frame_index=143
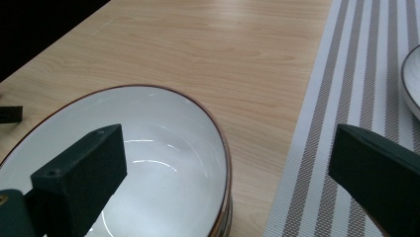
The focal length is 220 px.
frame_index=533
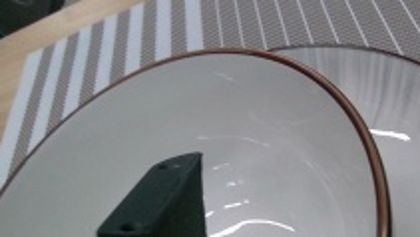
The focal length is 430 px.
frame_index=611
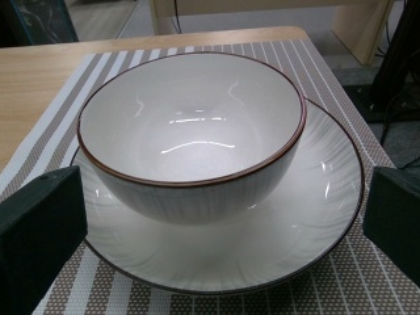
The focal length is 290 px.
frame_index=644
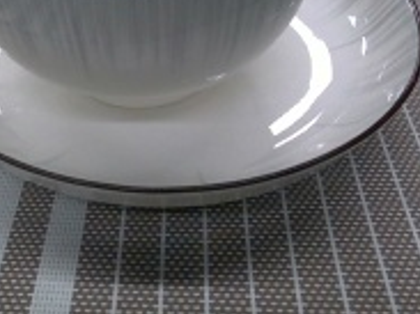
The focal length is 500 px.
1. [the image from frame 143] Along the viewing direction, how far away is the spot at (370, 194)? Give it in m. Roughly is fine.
0.07 metres
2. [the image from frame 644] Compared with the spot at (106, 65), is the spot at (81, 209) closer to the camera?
No
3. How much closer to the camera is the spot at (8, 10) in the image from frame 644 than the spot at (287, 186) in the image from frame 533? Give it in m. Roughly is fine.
0.05 metres
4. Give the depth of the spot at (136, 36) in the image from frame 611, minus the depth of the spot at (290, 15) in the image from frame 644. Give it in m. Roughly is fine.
1.95 metres
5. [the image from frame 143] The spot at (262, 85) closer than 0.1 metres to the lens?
No
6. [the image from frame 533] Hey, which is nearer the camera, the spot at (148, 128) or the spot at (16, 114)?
The spot at (148, 128)
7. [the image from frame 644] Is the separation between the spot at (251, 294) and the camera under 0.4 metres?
Yes
